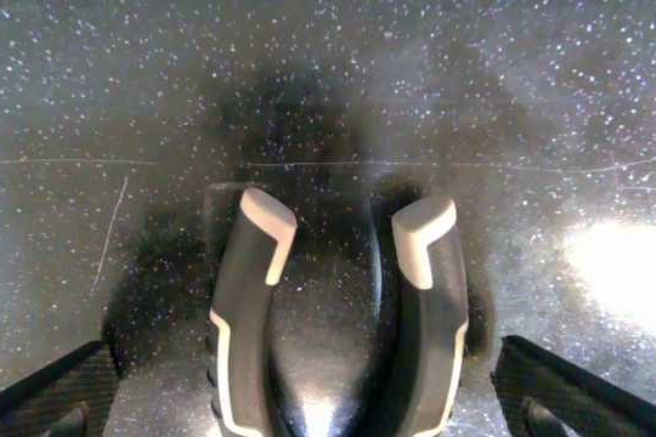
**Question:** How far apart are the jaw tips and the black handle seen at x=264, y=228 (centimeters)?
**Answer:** 4.0 cm

